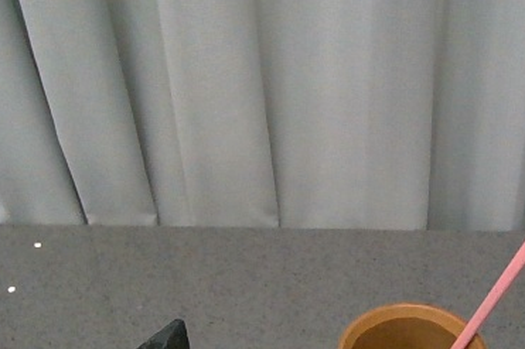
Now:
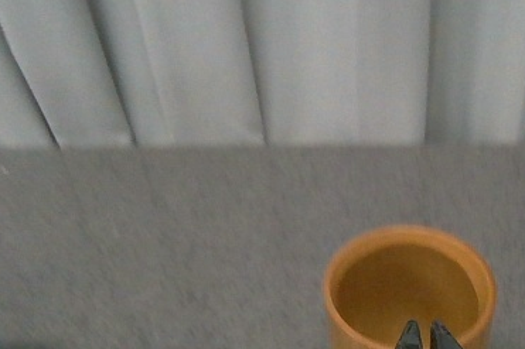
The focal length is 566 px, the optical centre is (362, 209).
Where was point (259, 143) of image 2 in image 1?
[273, 225]
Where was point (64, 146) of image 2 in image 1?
[93, 223]
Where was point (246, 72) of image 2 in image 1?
[265, 161]
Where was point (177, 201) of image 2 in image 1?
[197, 277]
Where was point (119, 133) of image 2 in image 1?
[145, 213]
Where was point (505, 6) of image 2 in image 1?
[499, 108]
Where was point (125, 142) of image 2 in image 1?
[150, 221]
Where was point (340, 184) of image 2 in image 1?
[348, 265]
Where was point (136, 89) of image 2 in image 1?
[164, 173]
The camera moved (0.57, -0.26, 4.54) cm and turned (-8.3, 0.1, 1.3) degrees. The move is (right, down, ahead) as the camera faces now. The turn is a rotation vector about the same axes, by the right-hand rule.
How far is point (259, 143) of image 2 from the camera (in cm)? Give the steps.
In image 1: (273, 225)
Lens distortion: small
Corrected for the turn = (273, 225) rotated by (8.3, -0.1, -1.3) degrees = (271, 145)
Disparity in x = 271 - 259 = 12 px
Pixels from centre = 271 - 362 = -91 px
Depth = (focal length * move right - pixels from centre * move ahead) / disparity = (566 * 0.57 - (-91) * 4.54) / 12 = (322.62 - (-413.14)) / 12 = 735.76 / 12 = 61.3 cm
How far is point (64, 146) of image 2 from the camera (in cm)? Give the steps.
In image 1: (93, 223)
Lens distortion: small
Corrected for the turn = (93, 223) rotated by (8.3, -0.1, -1.3) degrees = (90, 147)
Disparity in x = 90 - 64 = 26 px
Pixels from centre = 90 - 362 = -272 px
Depth = (focal length * move right - pixels from centre * move ahead) / disparity = (566 * 0.57 - (-272) * 4.54) / 26 = (322.62 - (-1234.88)) / 26 = 1557.5 / 26 = 59.9 cm
